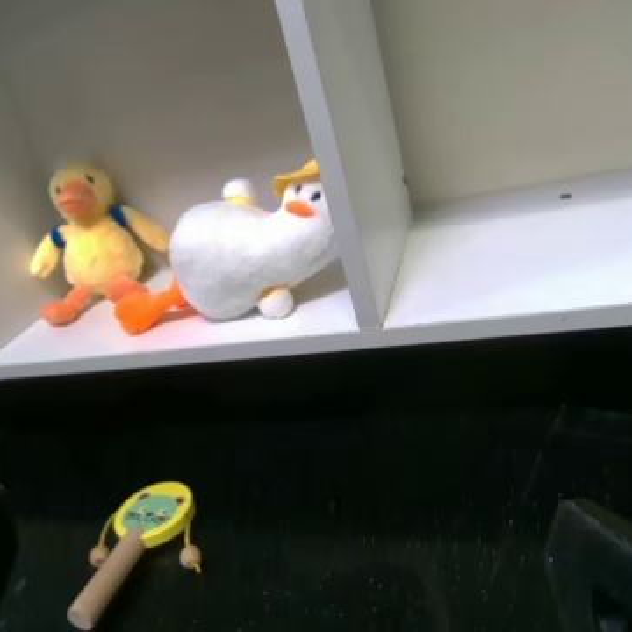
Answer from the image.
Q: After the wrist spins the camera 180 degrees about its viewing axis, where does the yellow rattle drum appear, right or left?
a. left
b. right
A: b
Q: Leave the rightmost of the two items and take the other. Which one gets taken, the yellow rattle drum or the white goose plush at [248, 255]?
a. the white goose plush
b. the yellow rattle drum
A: b
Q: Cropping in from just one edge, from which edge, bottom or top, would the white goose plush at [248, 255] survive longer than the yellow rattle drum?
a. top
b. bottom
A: b
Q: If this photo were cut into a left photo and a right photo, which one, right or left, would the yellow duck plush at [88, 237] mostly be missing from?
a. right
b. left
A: a
